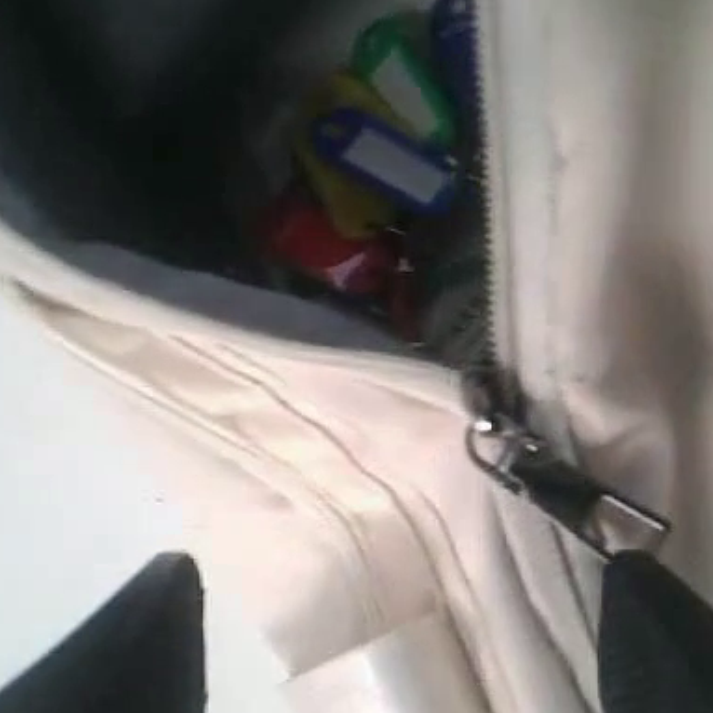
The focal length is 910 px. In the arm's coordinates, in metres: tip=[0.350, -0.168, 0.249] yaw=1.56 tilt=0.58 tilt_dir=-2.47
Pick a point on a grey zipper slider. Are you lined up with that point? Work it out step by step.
Grey zipper slider: pixel (522, 462)
Spot straight below the gripper: (634, 508)
Offset right in the picture ≈ 0.009 m (measured in the arm's xy plane; from this camera angle, the point appears left of the landing spot)
Offset up in the picture ≈ 0.020 m
Picture right, in the arm's axes = (cos(yaw), sin(yaw)) = (cos(1.56), sin(1.56)) = (0.011, 1.000)
Picture up, in the arm's axes = (-sin(yaw), cos(yaw)) = (-1.000, 0.011)
Move = offset right × picture right + offset up × picture up = 0.009 × (0.011, 1.000) + 0.020 × (-1.000, 0.011) = (-0.020, 0.009) m
Goal = tip + move = (0.350, -0.168) + (-0.020, 0.009) = (0.330, -0.159) m
Length of the move = √((-0.020)² + 0.009²) = 0.022 m
Lined up (within 0.02 m)? 0.022 ≥ 0.02, so no
